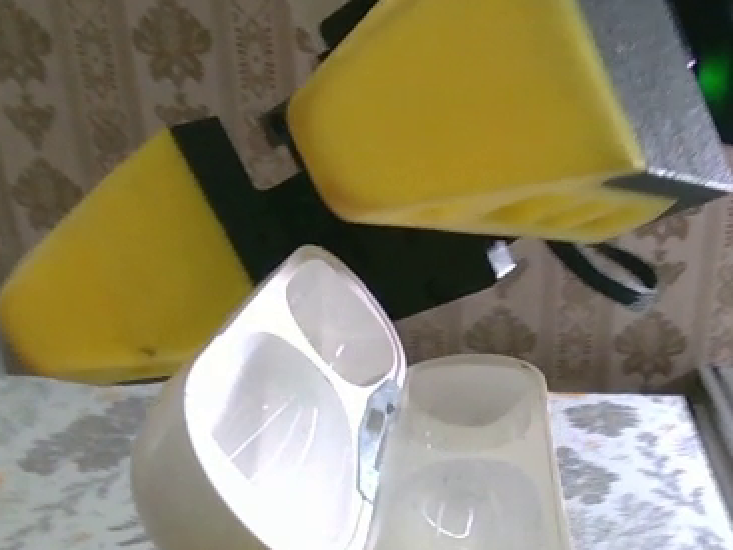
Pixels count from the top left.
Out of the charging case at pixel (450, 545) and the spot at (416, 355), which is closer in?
the charging case at pixel (450, 545)
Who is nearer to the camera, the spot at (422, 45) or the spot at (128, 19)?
the spot at (422, 45)
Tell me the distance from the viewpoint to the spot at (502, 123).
approx. 3.5 inches
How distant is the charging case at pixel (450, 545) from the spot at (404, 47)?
approx. 2.1 inches
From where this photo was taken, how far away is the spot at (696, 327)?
approx. 27.2 inches
